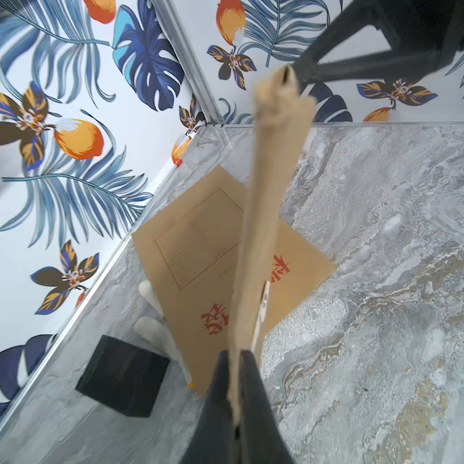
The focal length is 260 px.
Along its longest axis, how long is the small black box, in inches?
4 inches.
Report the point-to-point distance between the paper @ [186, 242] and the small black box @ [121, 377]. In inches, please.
8 inches.
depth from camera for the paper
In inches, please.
18 inches.
